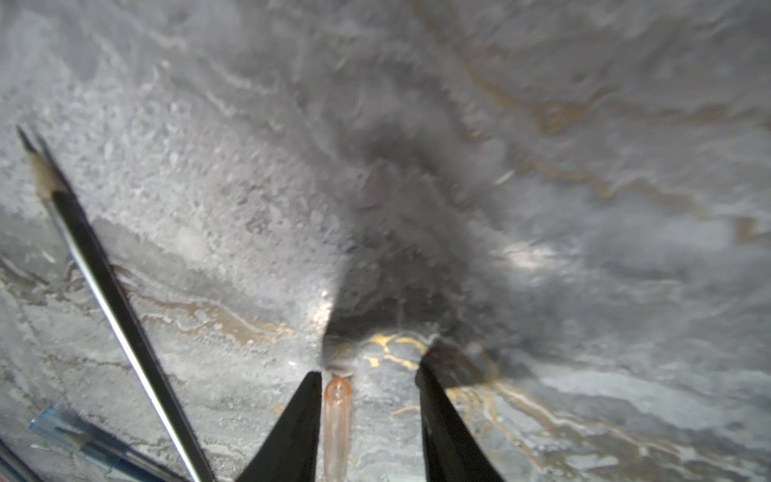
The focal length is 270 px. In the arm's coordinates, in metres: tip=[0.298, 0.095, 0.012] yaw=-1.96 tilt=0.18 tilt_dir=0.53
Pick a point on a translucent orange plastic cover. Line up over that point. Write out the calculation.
Translucent orange plastic cover: at (336, 417)
Going straight down, the gripper lands at: (377, 378)
Gap right in the image: about -0.017 m
Gap up in the image: about -0.023 m
Image right, in the arm's axes = (cos(yaw), sin(yaw)) = (cos(-1.96), sin(-1.96)) = (-0.379, -0.925)
Image up, in the arm's axes = (-sin(yaw), cos(yaw)) = (0.925, -0.379)
Move = gap right * image right + gap up * image up = -0.017 * (-0.379, -0.925) + (-0.023) * (0.925, -0.379) = (-0.015, 0.024) m
New position = tip + move = (0.298, 0.095) + (-0.015, 0.024) = (0.283, 0.119) m
Distance to move = sqrt((-0.015)^2 + 0.024^2) = 0.028 m
Lined up before the move (within 0.02 m)? 0.028 >= 0.02, so no
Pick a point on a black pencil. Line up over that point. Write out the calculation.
Black pencil: at (116, 304)
Going straight down, the gripper lands at: (377, 378)
Gap right in the image: about -0.101 m
Gap up in the image: about 0.021 m
Image right, in the arm's axes = (cos(yaw), sin(yaw)) = (cos(-1.96), sin(-1.96)) = (-0.379, -0.925)
Image up, in the arm's axes = (-sin(yaw), cos(yaw)) = (0.925, -0.379)
Move = gap right * image right + gap up * image up = -0.101 * (-0.379, -0.925) + 0.021 * (0.925, -0.379) = (0.058, 0.085) m
New position = tip + move = (0.298, 0.095) + (0.058, 0.085) = (0.356, 0.180) m
Distance to move = sqrt(0.058^2 + 0.085^2) = 0.103 m
Lined up before the move (within 0.02 m)? 0.103 >= 0.02, so no
